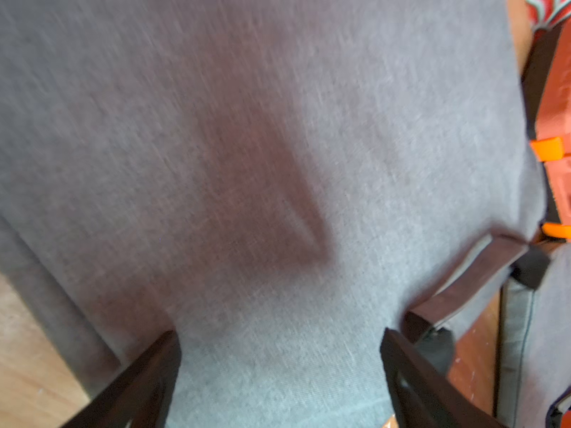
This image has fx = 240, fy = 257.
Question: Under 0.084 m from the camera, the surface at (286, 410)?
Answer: No

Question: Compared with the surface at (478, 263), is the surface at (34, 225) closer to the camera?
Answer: Yes

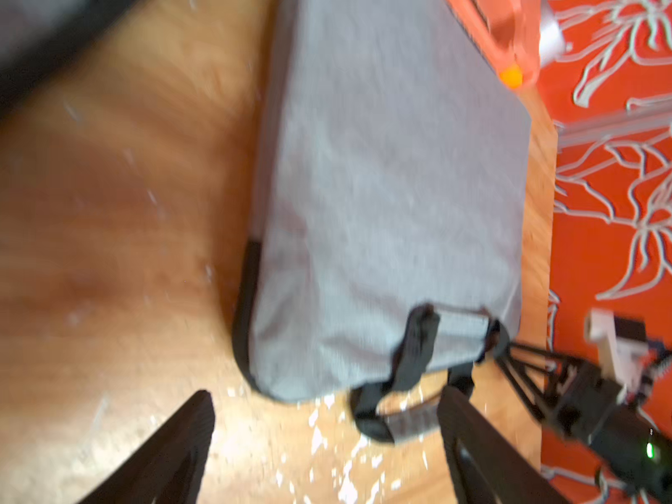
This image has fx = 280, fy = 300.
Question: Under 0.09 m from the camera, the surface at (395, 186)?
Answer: No

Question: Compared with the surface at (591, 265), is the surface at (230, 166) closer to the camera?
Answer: Yes

